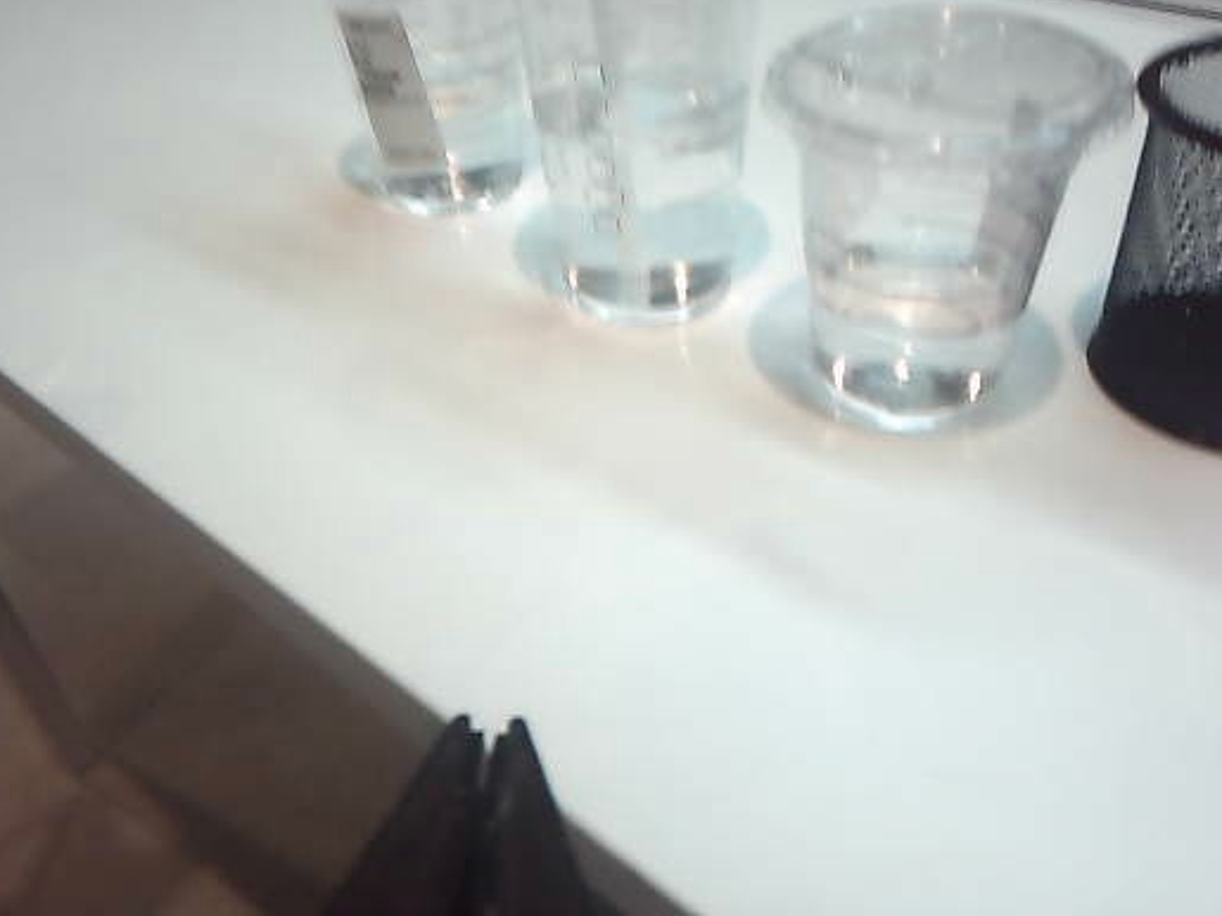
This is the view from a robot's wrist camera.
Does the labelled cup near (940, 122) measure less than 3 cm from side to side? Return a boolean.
False
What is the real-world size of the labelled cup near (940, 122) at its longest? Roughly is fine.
11 cm
